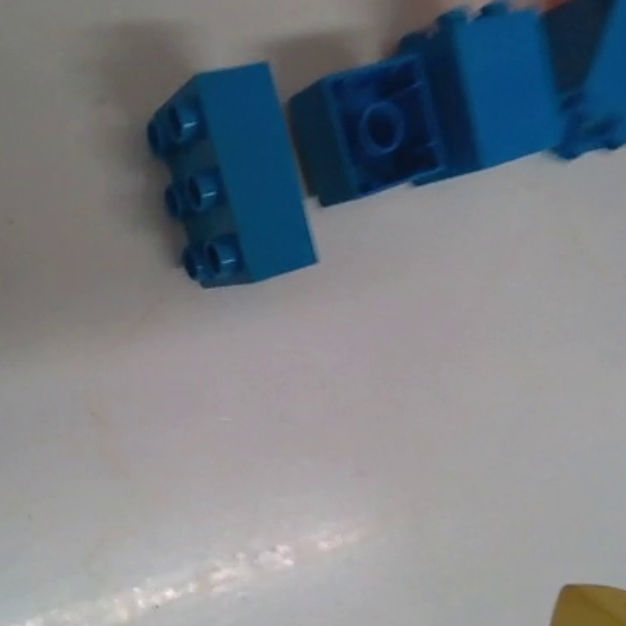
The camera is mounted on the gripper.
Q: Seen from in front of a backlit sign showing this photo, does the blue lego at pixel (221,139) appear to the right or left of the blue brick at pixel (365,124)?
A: left
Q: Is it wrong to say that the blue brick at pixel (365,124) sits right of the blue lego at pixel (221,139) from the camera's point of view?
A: no
